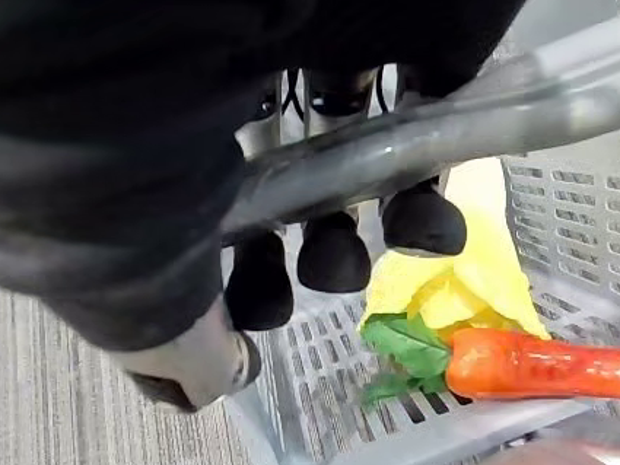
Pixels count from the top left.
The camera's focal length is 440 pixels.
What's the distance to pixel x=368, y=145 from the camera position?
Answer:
10.4 centimetres.
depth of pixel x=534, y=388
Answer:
25.6 centimetres.
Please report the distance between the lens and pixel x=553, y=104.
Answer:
9.6 centimetres.
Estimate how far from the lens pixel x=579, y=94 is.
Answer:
9.4 centimetres.
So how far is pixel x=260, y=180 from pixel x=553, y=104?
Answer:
6.1 centimetres.
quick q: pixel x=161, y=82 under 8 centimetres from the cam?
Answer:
Yes.
